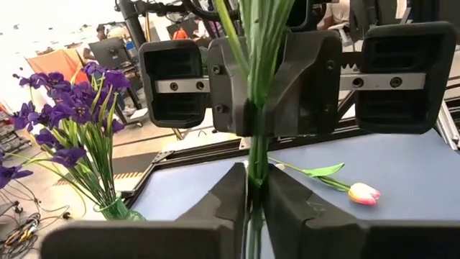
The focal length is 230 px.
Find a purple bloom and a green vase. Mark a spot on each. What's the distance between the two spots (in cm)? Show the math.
Purple bloom: at (66, 157), depth ≈ 27.2 cm
Green vase: at (116, 211), depth ≈ 40.4 cm
Difference across the image ≈ 10.9 cm
Depth difference = 40.4 − 27.2 = 13.2 cm
Total distance = √(difference across the image² + depth difference²) = √(10.9² + 13.2²) = 17.1 cm
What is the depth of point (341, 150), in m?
0.541
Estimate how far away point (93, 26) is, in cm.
393.0
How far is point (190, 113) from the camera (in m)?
0.173
